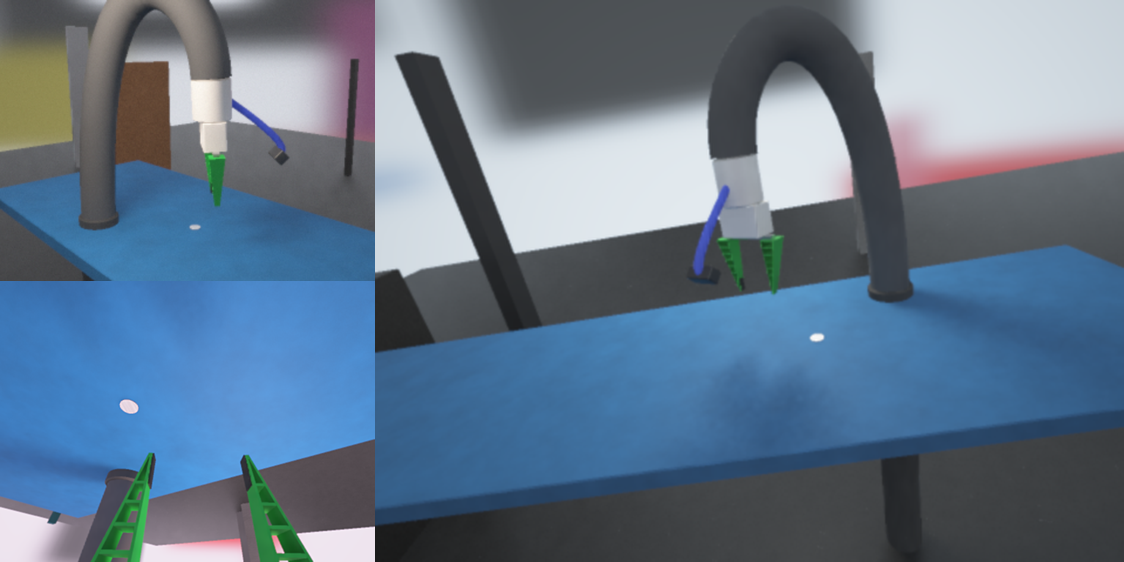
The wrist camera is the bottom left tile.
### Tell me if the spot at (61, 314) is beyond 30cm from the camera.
no

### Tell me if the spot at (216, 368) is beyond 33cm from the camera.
no

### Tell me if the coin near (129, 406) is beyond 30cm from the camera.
no

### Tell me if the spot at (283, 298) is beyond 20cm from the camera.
no

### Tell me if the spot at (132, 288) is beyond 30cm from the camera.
no

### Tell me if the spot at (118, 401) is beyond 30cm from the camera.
no

